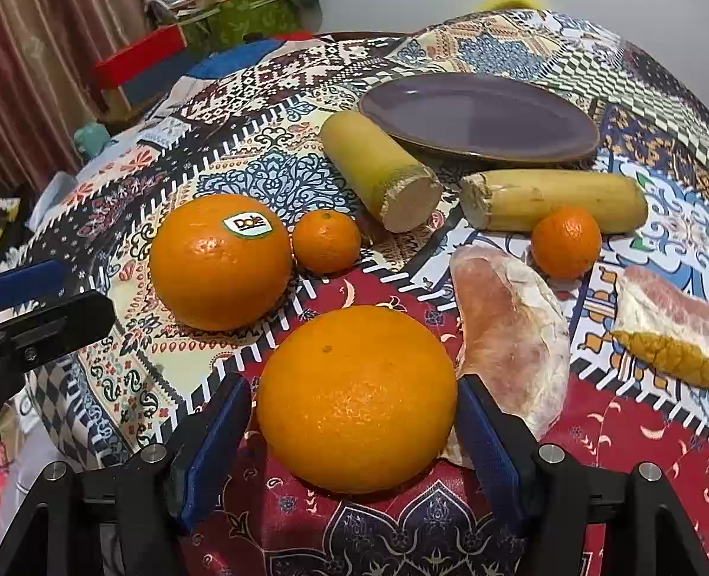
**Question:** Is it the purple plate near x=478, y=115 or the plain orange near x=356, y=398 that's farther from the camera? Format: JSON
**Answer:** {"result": "purple plate"}

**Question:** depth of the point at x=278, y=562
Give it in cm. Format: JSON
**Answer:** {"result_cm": 9.3}

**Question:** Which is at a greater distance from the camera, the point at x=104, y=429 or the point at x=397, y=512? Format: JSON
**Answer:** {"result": "point at x=104, y=429"}

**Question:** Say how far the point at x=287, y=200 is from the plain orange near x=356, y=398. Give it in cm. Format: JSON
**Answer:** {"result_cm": 15.2}

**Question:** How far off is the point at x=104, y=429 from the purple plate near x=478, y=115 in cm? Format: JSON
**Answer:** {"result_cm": 33.5}

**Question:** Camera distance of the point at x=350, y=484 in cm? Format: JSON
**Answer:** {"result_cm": 9.1}

